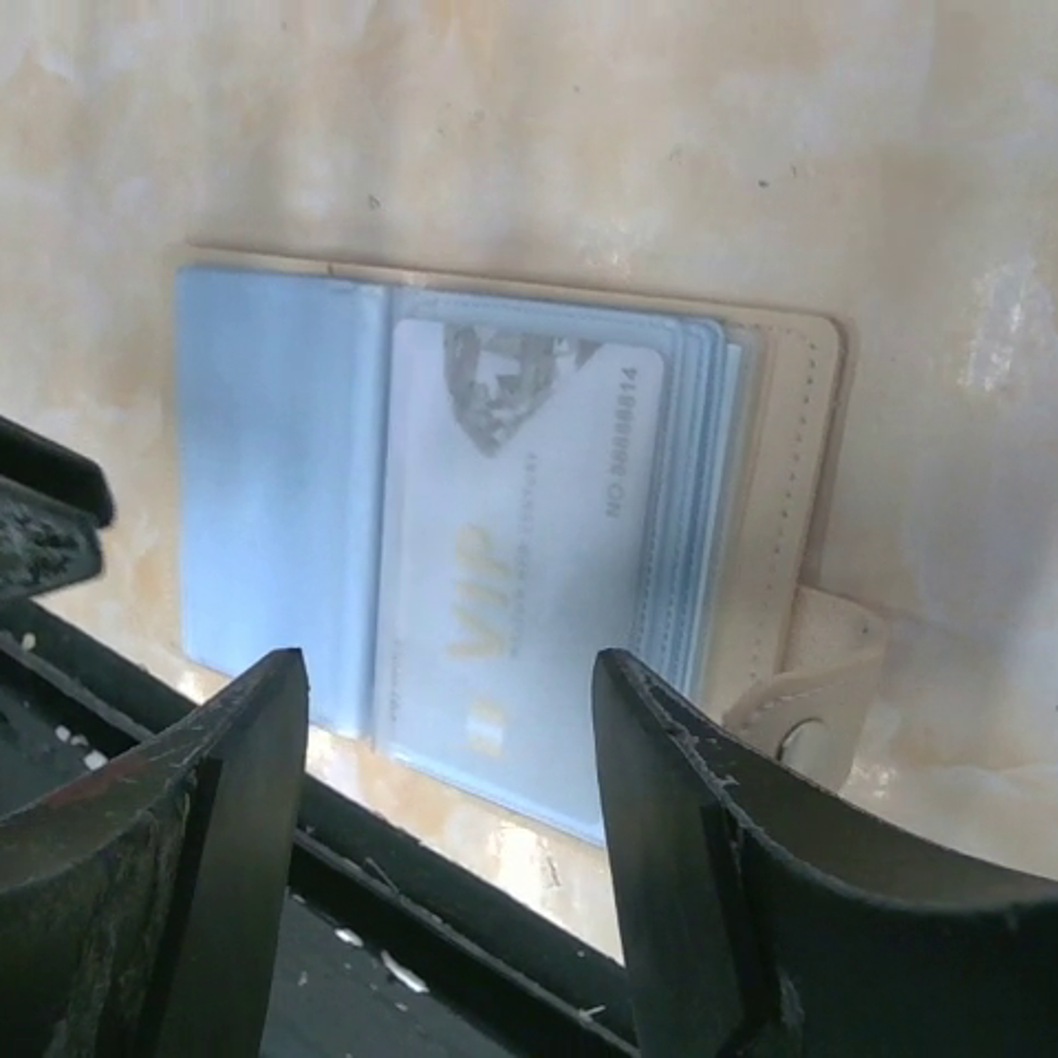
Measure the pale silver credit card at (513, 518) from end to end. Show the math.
Real span ≈ 9.1 cm
Opposite edges: (489, 796), (530, 335)
Apparent span = √((530 - 489)² + (796 - 335)²) = 463 px
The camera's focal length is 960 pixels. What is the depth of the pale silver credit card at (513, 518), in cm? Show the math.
Depth = focal length · real span / apparent span = 960 · 9.1 / 463 = 18.9 cm
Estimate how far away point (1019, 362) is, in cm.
12.9
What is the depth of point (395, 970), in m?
0.226
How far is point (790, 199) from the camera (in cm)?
14.3
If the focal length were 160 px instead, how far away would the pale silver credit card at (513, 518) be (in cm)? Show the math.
Depth = focal length · real span / apparent span = 160 · 9.1 / 463 = 3.1 cm
